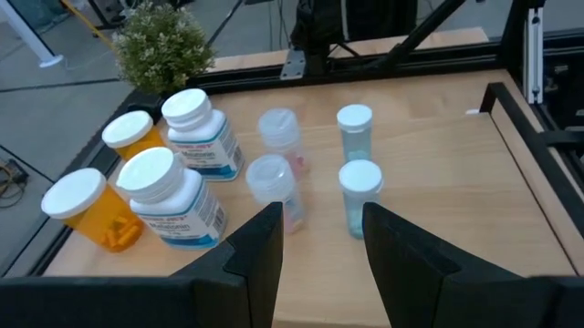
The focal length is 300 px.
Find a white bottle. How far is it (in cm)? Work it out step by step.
Pixel: (202, 136)
Edges: (173, 94), (233, 179)
Span in pixels = sqrt((233 - 173)^2 + (179 - 94)^2) = 104 px
Real span: about 9.0 cm
Distance = focal length * real span / span in pixels = 300 * 9.0 / 104 = 26.0 cm
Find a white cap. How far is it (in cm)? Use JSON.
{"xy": [74, 194], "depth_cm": 21.5}
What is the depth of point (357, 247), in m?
0.21
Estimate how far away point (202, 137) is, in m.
0.25
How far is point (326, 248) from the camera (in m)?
0.22
